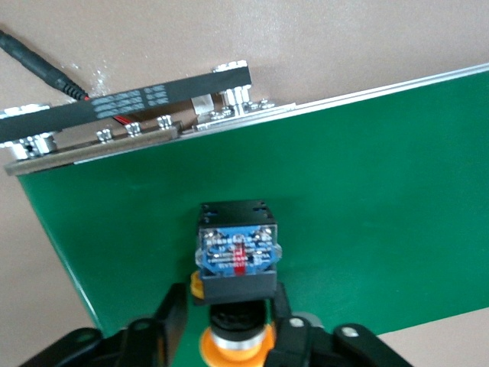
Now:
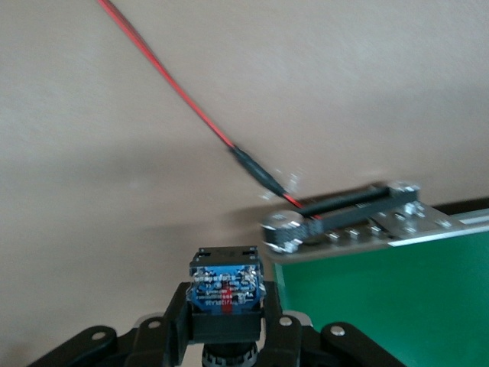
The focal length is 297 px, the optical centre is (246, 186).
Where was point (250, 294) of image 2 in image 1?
moved
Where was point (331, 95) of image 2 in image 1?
out of view
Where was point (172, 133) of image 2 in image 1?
out of view
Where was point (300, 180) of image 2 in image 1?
[109, 78]
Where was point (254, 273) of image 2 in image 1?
moved
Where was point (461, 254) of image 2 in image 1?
[285, 146]
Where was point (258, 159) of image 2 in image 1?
[41, 49]
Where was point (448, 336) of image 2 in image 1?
[288, 264]
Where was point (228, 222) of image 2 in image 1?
hidden
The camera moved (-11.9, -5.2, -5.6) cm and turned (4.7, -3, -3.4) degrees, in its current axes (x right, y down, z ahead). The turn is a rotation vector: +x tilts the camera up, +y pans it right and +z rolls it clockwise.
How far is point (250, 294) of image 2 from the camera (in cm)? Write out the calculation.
In image 1: it moved, so can't triangulate
Depth ≈ 13.7 cm
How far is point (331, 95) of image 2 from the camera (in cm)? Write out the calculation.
In image 1: out of view, so can't triangulate
Depth ≈ 23.5 cm
